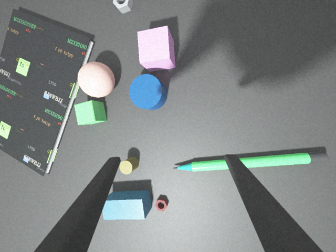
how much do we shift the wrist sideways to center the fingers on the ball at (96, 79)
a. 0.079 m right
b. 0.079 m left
b

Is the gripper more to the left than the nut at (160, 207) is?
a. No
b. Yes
a

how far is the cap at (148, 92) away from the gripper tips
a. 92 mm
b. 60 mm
a

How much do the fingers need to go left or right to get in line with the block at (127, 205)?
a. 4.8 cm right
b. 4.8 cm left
b

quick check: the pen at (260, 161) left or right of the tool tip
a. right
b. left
a

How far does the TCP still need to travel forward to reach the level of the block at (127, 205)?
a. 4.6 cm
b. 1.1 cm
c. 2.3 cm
a

